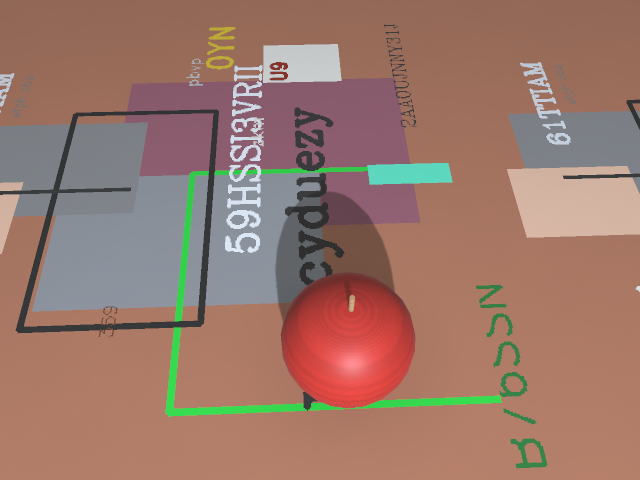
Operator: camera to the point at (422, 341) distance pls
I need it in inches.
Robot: It's 12.7 inches away.
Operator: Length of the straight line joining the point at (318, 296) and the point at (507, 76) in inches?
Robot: Around 10.3 inches, point to point.
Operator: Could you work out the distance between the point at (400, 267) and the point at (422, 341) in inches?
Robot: They're about 1.8 inches apart.
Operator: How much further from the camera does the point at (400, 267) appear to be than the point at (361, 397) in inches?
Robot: Depth difference is 3.2 inches.
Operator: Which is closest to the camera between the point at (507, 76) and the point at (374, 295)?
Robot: That would be the point at (374, 295).
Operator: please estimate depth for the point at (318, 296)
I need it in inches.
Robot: The camera is 10.8 inches from the point at (318, 296).
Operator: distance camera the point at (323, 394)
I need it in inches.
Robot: It's roughly 10.6 inches from the lens.
